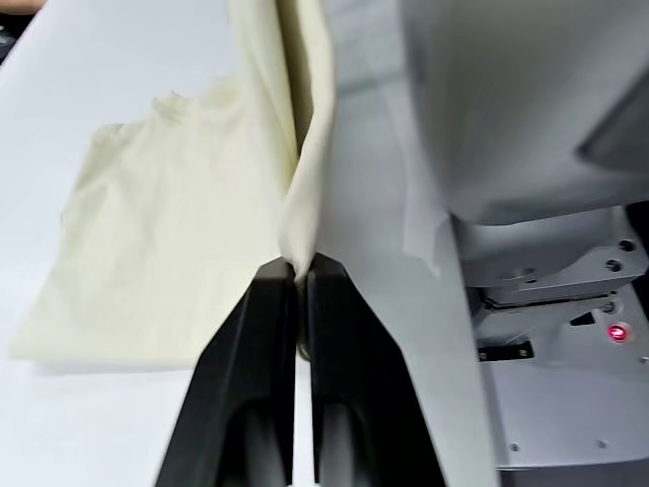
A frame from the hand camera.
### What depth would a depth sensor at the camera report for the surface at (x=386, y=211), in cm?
Approximately 19.6 centimetres.

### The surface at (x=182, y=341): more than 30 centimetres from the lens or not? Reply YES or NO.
NO.

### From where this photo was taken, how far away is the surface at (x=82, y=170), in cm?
Approximately 30.2 centimetres.

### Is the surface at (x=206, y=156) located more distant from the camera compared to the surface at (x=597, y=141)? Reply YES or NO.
YES.

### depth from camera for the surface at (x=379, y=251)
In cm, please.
Approximately 18.5 centimetres.

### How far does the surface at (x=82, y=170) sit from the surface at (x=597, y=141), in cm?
Approximately 38.9 centimetres.

